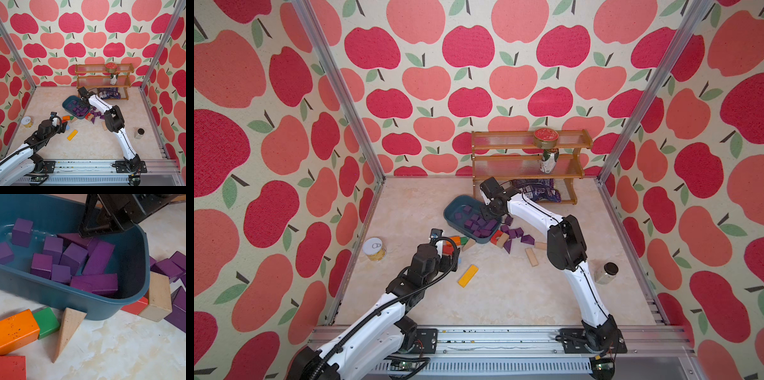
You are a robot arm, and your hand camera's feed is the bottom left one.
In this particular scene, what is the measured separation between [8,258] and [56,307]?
0.106m

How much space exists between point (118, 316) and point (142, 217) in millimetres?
132

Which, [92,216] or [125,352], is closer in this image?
[125,352]

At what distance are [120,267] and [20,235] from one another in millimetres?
164

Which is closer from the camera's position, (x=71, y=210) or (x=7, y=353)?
(x=7, y=353)

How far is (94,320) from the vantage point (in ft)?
0.893

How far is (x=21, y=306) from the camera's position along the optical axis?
243mm

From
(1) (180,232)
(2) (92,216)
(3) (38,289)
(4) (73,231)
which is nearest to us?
(3) (38,289)

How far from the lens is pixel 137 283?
0.261 metres

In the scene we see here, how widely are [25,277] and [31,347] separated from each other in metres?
0.083

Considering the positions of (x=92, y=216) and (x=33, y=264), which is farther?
(x=92, y=216)

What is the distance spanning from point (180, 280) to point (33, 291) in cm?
25.8

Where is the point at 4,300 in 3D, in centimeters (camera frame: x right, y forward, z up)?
(-12.1, 23.8, -1.8)

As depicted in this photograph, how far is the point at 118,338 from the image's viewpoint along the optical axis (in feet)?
0.887

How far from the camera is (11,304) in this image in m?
0.239

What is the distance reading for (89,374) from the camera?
0.750 ft

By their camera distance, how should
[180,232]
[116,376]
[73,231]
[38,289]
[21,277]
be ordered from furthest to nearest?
[180,232] > [73,231] > [116,376] > [38,289] > [21,277]

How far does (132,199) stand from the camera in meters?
0.200

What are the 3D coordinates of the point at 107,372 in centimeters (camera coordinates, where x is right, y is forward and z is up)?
(1.5, 23.9, -9.5)

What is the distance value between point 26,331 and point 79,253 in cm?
14.7

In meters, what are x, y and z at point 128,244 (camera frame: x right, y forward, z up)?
(0.047, 0.317, 0.059)

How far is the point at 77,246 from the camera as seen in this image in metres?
0.305

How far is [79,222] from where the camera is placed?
0.310 meters
